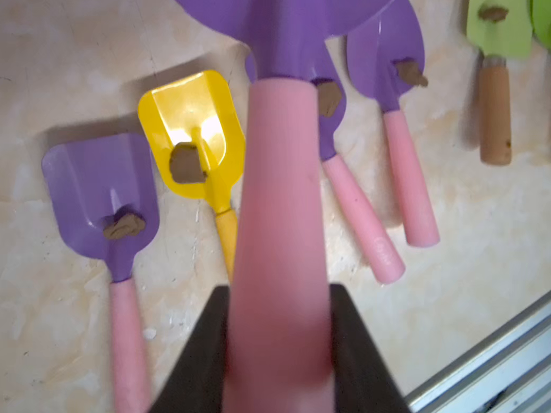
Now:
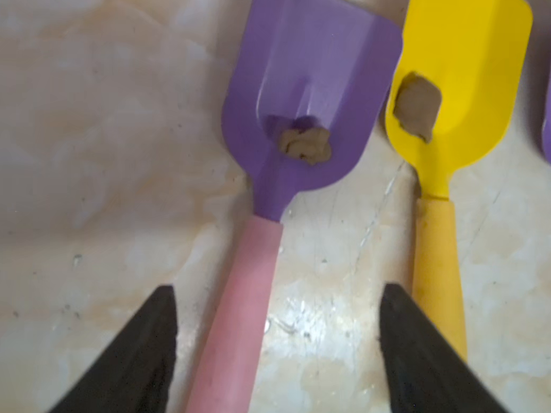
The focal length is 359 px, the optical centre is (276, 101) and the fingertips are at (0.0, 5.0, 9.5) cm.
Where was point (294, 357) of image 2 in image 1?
[178, 339]
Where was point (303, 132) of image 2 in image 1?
[117, 222]
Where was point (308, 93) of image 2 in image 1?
[114, 195]
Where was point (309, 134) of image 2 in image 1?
[121, 222]
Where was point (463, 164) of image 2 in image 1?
[234, 181]
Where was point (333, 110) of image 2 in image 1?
[137, 195]
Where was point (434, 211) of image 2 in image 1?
[221, 222]
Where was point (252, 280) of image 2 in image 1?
[122, 319]
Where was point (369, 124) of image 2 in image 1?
[154, 197]
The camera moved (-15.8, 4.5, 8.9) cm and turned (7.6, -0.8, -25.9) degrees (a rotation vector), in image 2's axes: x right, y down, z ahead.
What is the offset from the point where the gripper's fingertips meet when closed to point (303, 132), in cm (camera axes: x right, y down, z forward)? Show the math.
In image 1: (117, 222)
Lens distortion: small
Without the rotation = (117, 222) rotated by (-7.6, 0.8, 25.9) degrees = (68, 190)
Parallax in x = 68 - 303 = -235 px
Pixels from centre = 68 - 276 = -208 px
Depth = (focal length * move right - pixels from centre * move ahead) / parallax = (359 * (-15.8) - (-208) * 8.9) / (-235) = (-5672.2 - (-1851.2)) / (-235) = -3821 / (-235) = 16.3 cm
Right of the camera = (x - centre x) * depth / focal length = (303 - 276) * 16.3 / 359 = 1.2 cm
Down from the camera = (y - centre y) * depth / focal length = (132 - 101) * 16.3 / 359 = 1.4 cm
Offset = (right, down, depth) - fingertips = (1.2, 1.4, 16.3) - (0.0, 5.0, 9.5) = (1.2, -3.6, 6.8) cm
Is that point where the fingertips would close? no
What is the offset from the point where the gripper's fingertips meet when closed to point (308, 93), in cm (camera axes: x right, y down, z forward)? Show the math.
In image 1: (114, 195)
Lens distortion: small
Without the rotation = (114, 195) rotated by (-7.6, 0.8, 25.9) degrees = (79, 163)
Parallax in x = 79 - 308 = -229 px
Pixels from centre = 79 - 276 = -197 px
Depth = (focal length * move right - pixels from centre * move ahead) / parallax = (359 * (-15.8) - (-197) * 8.9) / (-229) = (-5672.2 - (-1753.3)) / (-229) = -3918.9 / (-229) = 17.1 cm
Right of the camera = (x - centre x) * depth / focal length = (308 - 276) * 17.1 / 359 = 1.5 cm
Down from the camera = (y - centre y) * depth / focal length = (93 - 101) * 17.1 / 359 = -0.4 cm
Offset = (right, down, depth) - fingertips = (1.5, -0.4, 17.1) - (0.0, 5.0, 9.5) = (1.5, -5.4, 7.6) cm
Is that point where the fingertips would close? no
